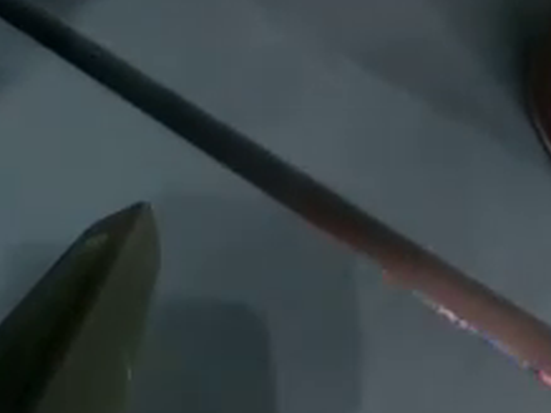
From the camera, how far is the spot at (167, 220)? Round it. about 17 centimeters
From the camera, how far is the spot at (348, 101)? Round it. about 18 centimeters
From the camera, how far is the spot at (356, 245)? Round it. about 17 centimeters
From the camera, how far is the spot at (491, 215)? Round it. about 16 centimeters
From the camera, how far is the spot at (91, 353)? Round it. about 10 centimeters
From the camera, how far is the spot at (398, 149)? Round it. about 17 centimeters
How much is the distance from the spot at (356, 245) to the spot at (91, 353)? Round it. about 8 centimeters
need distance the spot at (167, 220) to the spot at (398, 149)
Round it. about 5 centimeters
